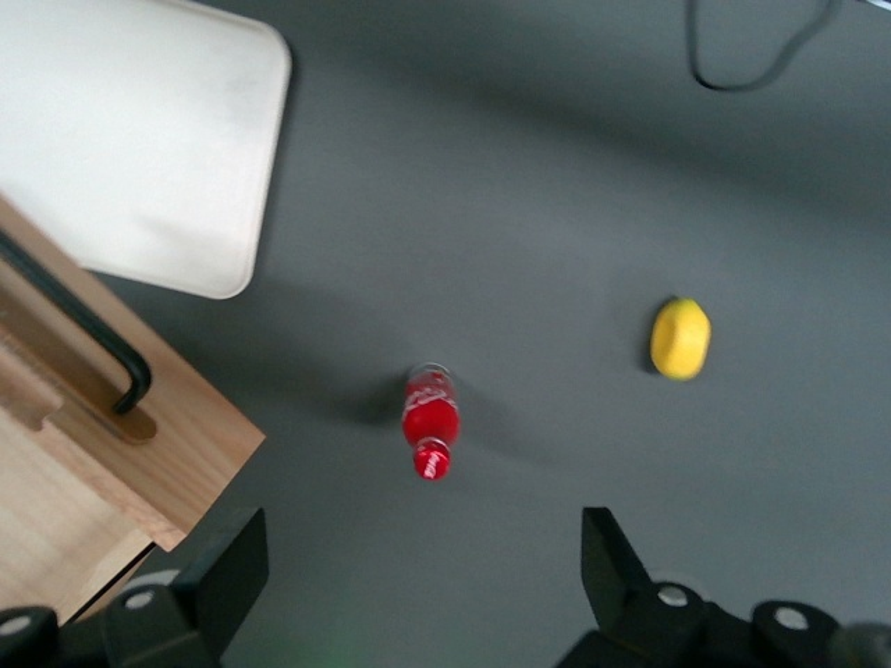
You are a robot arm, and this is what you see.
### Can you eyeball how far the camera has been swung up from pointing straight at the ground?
14 deg

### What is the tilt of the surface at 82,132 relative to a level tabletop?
0 deg

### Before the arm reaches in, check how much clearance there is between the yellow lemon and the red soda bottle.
214 millimetres

